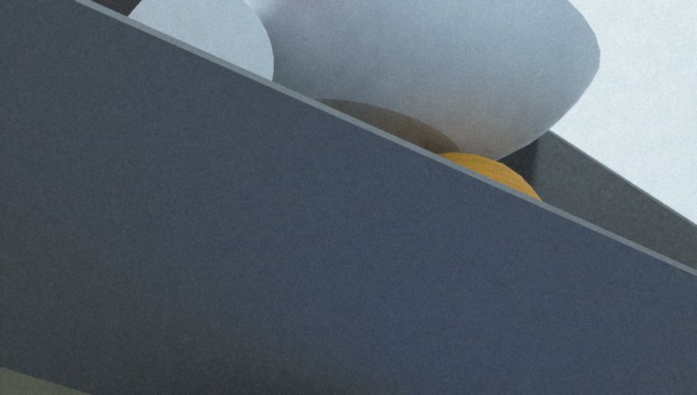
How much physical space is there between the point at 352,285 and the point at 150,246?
44mm

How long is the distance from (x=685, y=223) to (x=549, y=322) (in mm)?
164

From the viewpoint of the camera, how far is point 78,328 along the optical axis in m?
0.221

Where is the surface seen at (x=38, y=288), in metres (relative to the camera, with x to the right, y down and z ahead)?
(-0.062, 0.018, 0.216)

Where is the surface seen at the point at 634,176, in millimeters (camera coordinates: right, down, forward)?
(838, -62, 3155)

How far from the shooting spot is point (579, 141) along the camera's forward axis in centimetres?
312.4

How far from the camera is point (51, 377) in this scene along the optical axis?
0.731ft

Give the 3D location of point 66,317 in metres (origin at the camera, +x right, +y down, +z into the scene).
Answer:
(-0.057, 0.024, 0.220)

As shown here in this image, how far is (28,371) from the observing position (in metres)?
0.221

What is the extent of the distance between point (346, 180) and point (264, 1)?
0.126 m

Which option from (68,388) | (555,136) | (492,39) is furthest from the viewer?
(555,136)

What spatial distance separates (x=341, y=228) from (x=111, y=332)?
0.052 m

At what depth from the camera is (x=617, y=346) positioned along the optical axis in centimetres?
25.6

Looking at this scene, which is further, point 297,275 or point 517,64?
point 517,64

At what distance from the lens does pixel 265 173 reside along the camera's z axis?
22.0 centimetres

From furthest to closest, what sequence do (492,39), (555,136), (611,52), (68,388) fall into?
(611,52) → (555,136) → (492,39) → (68,388)

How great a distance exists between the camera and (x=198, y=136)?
21.4cm

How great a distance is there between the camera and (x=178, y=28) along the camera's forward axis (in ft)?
1.042

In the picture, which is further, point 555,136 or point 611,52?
point 611,52

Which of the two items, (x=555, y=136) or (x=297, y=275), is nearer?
(x=297, y=275)

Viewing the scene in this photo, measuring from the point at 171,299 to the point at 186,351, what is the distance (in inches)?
0.50

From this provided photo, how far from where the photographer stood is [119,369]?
8.90 inches

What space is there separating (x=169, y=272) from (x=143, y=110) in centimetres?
3.5
